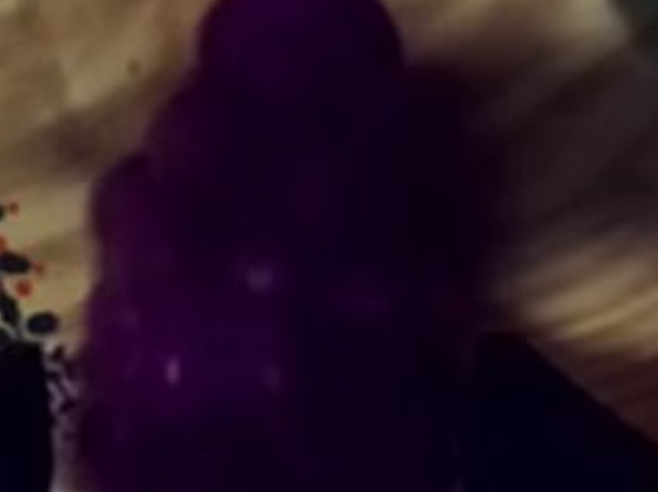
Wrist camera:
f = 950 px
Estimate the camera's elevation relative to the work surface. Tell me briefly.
The camera is 6.7 in above the work surface.
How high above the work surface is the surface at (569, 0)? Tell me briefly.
Relative to the work surface, the height of the surface at (569, 0) is 0.0 in.
